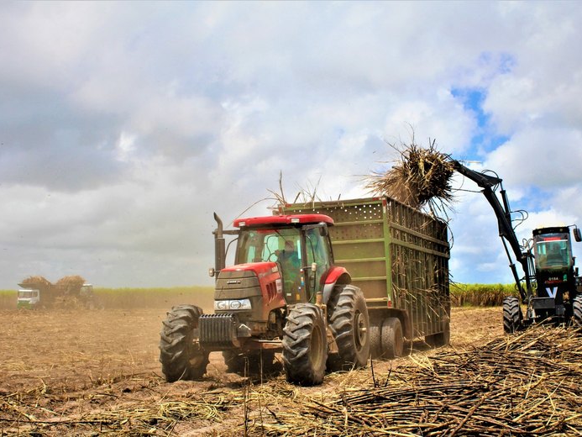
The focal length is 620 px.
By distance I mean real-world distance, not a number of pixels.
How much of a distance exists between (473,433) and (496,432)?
0.19 m

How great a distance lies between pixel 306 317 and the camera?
26.8ft

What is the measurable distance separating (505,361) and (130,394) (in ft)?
15.7

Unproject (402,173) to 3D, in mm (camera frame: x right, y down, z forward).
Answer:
(2595, -1042, 14364)

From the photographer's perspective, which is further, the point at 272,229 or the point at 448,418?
the point at 272,229

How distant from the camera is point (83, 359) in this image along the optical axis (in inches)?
506

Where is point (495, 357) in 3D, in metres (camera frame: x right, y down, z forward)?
(2.70, 1.83, 8.13)

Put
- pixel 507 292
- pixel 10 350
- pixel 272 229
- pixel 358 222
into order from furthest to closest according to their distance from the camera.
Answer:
1. pixel 507 292
2. pixel 10 350
3. pixel 358 222
4. pixel 272 229

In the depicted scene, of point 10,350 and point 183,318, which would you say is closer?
point 183,318

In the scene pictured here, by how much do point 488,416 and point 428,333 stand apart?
874 centimetres

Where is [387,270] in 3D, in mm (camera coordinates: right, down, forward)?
(1761, 943, 11276)

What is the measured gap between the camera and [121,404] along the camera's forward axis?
7.08m

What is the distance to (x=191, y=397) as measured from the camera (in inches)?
286

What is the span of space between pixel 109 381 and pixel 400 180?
8.00 metres

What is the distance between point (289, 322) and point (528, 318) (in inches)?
333

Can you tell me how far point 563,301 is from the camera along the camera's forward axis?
15.2 metres

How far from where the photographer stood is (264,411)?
6135 millimetres

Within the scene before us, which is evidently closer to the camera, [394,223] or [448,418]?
[448,418]

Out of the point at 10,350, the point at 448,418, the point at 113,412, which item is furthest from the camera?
the point at 10,350

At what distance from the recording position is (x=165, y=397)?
23.7ft

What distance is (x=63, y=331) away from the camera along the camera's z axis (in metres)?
20.7

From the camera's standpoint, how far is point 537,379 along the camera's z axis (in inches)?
268

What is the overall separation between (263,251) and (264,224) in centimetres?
42
